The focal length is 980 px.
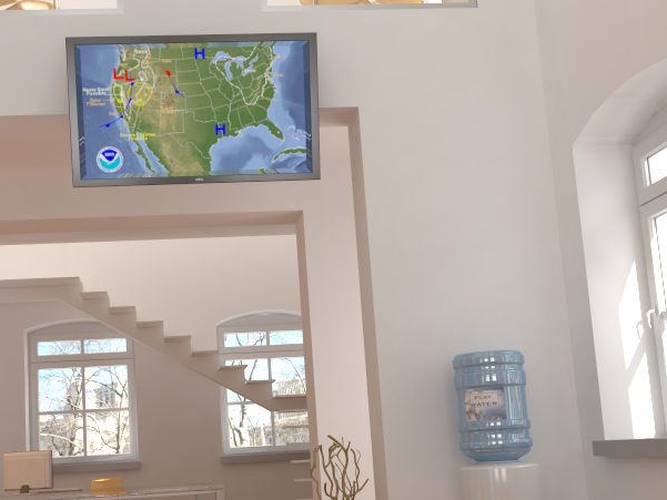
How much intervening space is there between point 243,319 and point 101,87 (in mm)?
7077

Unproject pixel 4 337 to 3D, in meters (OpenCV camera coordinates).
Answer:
(-3.89, 1.04, 11.37)

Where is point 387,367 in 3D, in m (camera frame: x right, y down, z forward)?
(0.30, 0.66, 5.52)

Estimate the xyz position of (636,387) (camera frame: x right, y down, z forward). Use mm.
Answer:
(1617, 741, 5406)

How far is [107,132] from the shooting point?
540 cm

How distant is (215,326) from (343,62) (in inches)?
254

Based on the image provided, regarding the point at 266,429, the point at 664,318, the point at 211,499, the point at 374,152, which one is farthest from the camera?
the point at 266,429

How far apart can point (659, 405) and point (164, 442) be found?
23.7 feet

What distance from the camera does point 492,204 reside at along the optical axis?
5.82 metres

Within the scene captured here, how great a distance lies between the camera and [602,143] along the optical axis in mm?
5650

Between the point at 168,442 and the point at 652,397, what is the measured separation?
7192mm

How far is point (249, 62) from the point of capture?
552 cm

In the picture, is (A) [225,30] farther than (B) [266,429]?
No

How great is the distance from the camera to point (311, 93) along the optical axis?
5.58m

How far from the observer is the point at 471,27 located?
6.03 m

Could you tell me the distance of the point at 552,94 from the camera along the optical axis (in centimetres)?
589

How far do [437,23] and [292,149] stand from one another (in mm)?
1223

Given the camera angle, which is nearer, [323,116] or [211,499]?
[323,116]

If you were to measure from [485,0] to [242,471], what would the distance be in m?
7.09

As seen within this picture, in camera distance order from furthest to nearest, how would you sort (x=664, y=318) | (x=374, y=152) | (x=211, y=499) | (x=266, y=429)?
(x=266, y=429) → (x=211, y=499) → (x=374, y=152) → (x=664, y=318)

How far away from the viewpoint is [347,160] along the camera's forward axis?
27.1ft

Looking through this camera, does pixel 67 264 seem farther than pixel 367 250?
Yes

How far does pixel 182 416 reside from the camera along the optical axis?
11515mm
